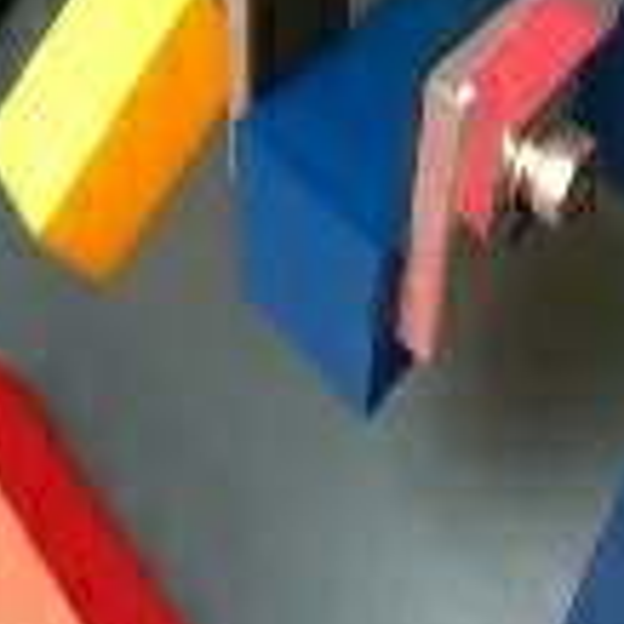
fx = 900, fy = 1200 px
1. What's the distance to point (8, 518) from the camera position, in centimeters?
22.5 centimeters
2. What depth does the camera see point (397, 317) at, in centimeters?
15.0 centimeters
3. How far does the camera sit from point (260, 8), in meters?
0.148 meters
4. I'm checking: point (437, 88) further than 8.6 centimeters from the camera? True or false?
true
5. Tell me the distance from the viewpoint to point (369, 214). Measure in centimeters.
14.4 centimeters
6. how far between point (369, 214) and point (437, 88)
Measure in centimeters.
2.5 centimeters
